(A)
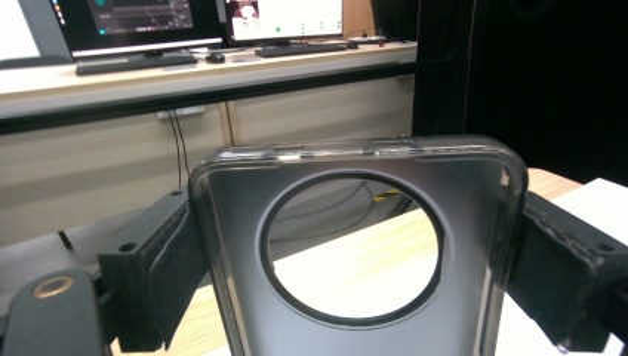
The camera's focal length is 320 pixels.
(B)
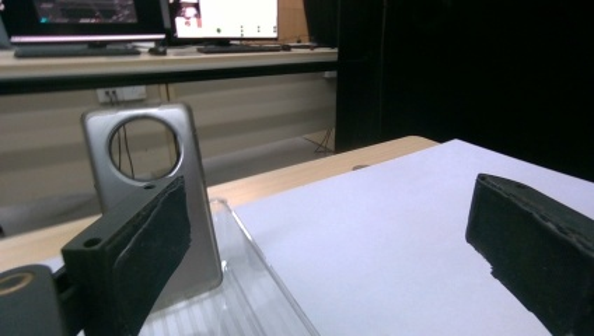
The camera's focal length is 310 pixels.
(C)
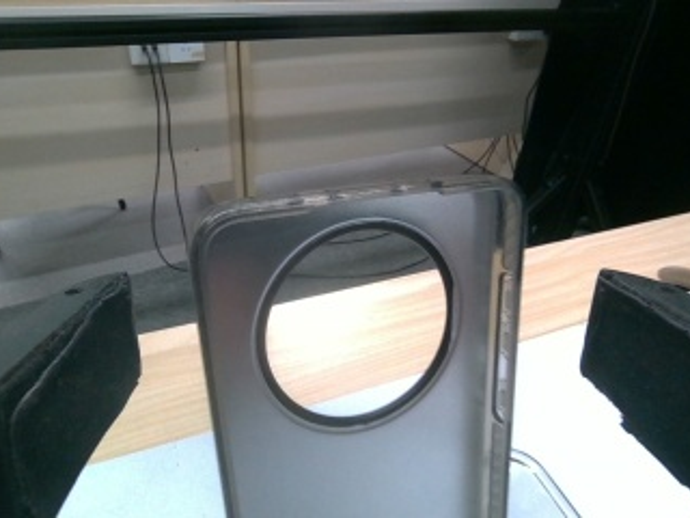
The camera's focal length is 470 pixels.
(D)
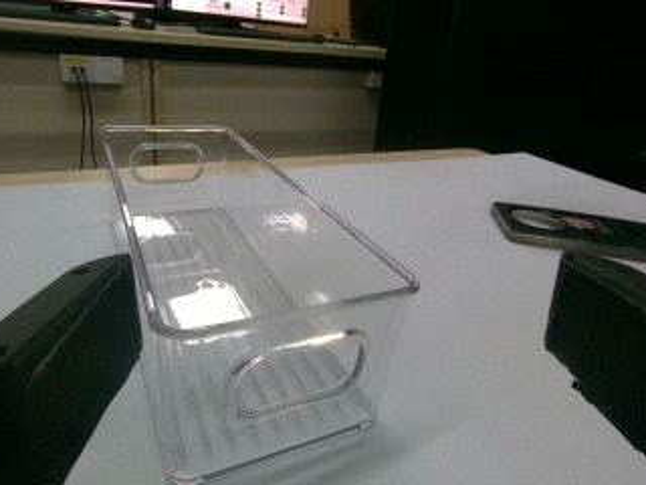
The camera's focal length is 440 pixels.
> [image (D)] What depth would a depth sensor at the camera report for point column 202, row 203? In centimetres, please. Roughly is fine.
37 centimeters.
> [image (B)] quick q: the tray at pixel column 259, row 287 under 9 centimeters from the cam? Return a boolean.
False
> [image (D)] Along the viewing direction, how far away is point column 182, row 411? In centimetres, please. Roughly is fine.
15 centimeters.
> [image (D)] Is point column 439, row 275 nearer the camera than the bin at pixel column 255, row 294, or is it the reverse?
The bin at pixel column 255, row 294.
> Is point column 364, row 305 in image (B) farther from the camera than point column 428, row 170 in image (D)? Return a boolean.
False
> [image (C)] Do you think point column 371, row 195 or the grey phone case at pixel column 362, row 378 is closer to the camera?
Point column 371, row 195.
